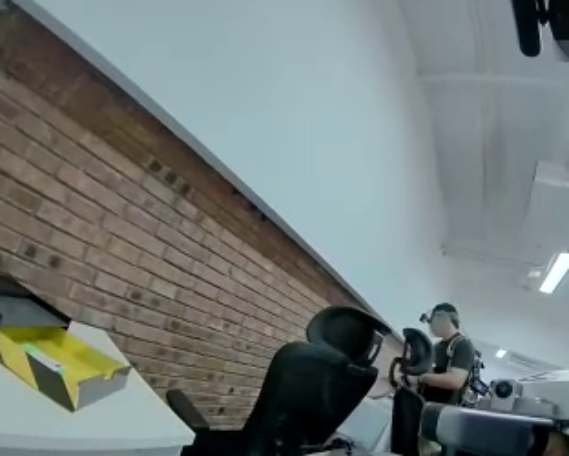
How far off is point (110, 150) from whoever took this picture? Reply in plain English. 2.8ft, roughly.
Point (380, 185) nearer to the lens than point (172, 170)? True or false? false
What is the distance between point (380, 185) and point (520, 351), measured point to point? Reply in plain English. Close to 11.4ft.
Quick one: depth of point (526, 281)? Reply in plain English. Approximately 9.9ft.
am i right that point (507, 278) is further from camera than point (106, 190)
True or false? true
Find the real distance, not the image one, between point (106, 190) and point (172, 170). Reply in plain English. Roughly 0.8ft.
